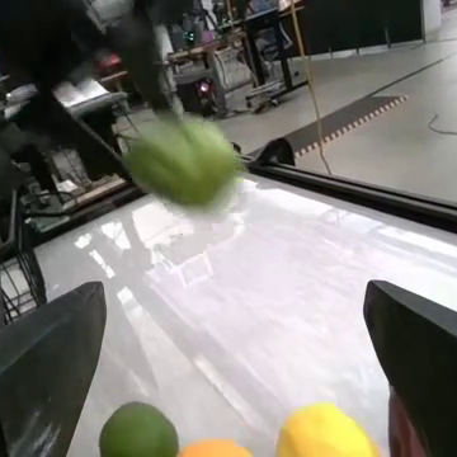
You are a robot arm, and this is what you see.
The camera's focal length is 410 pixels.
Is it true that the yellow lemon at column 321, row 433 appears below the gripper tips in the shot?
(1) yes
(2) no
1

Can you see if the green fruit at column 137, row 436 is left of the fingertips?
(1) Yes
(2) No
1

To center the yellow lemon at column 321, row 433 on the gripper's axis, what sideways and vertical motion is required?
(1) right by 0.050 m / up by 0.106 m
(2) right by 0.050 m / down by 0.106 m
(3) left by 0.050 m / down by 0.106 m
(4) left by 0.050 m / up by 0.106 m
2

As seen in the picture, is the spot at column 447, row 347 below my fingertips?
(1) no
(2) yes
2

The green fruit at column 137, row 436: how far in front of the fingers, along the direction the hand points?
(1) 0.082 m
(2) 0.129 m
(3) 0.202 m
1

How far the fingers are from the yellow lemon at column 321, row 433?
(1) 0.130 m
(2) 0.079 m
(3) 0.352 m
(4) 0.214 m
1

